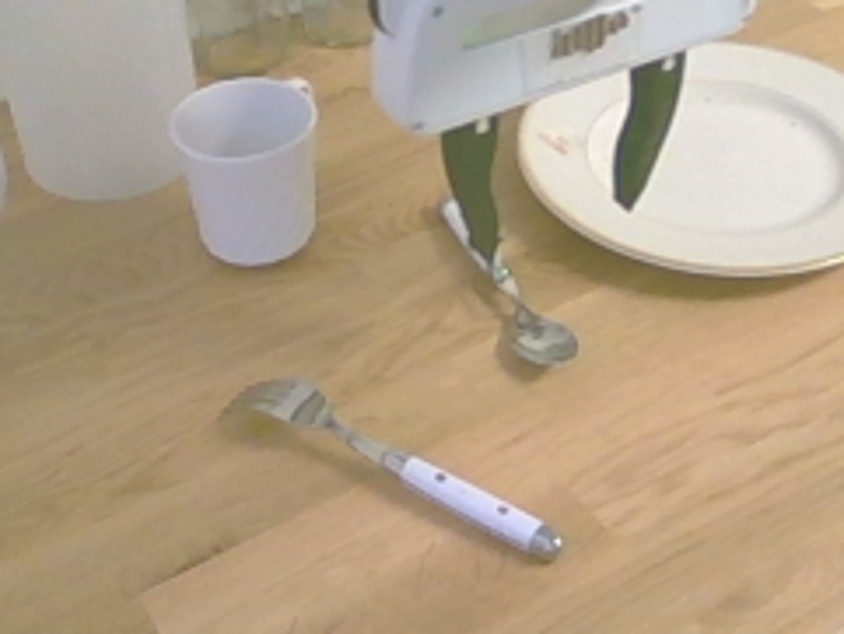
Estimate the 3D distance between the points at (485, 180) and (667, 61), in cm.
11.0
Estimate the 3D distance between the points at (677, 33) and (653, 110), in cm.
4.9
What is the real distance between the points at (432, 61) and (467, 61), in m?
0.018
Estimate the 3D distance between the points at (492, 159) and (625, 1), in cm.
9.7
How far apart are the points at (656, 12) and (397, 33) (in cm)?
13.5
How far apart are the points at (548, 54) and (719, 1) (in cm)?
9.8
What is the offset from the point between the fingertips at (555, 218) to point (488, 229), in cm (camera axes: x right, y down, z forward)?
-3.6, 0.5, -3.8
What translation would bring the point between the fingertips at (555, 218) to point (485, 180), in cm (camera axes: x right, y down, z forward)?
-3.8, -1.9, -5.9
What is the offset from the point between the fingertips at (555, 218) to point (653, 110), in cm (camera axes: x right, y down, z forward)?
4.8, -5.5, -2.6
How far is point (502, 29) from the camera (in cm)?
61.1
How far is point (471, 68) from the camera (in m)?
0.613
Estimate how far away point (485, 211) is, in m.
0.678
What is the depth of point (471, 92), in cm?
62.0
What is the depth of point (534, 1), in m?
0.613
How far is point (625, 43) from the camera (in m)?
0.652
